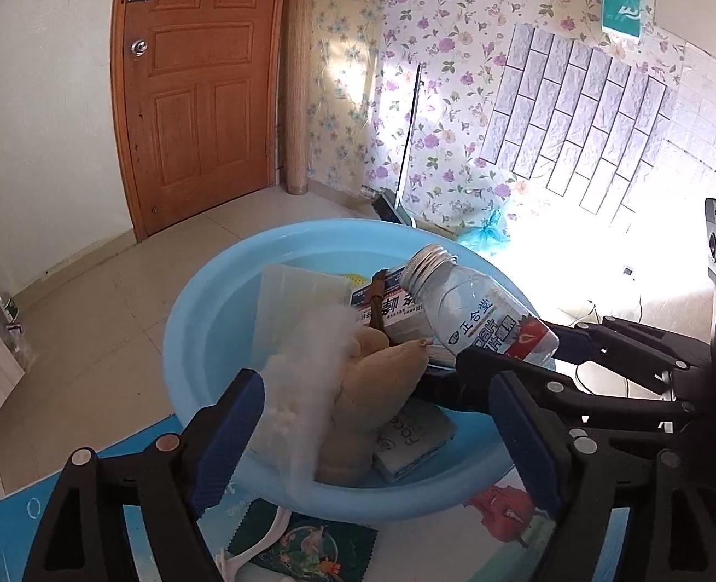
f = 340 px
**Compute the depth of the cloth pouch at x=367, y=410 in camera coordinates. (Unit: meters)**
about 0.169 m

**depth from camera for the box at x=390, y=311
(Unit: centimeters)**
about 19.9 cm

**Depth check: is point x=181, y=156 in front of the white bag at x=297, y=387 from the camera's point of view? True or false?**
false

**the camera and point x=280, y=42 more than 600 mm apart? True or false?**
true

